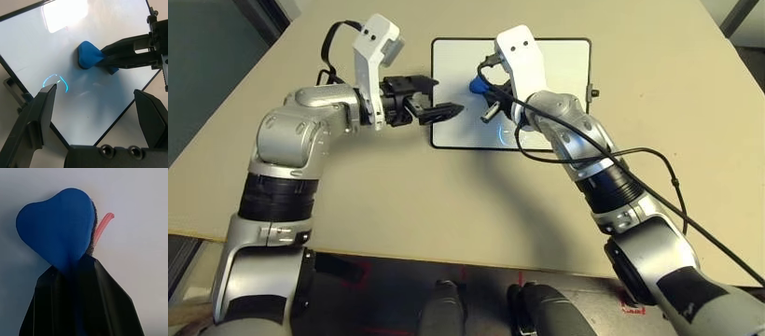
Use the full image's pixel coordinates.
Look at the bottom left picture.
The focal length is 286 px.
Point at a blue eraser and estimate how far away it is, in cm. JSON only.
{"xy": [55, 225], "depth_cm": 12.7}
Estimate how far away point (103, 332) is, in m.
0.084
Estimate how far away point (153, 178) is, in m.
0.140
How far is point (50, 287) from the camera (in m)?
0.106
